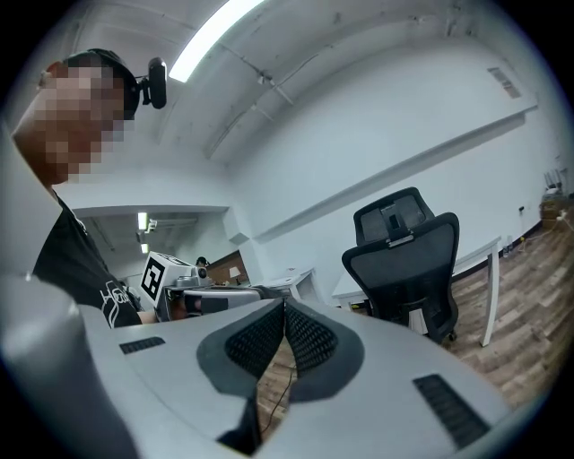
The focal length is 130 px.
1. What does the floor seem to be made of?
It seems to be made of wood or wood-look planks.
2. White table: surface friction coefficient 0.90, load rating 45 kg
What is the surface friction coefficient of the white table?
0.90
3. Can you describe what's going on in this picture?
A person in a dark shirt and a cap with a camera-like device on it stands at the left of a white-walled room, near a device with a black-and-white marker. Gripper jaws with dark textured pads are in the foreground. Behind them are a piece of office seating, white tables and a bright ceiling light.
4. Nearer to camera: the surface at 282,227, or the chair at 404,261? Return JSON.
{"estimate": "chair at 404,261"}
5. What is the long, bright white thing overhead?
A ceiling light
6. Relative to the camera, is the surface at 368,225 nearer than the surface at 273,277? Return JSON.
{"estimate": true}
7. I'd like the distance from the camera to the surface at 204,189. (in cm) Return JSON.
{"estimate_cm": 189}
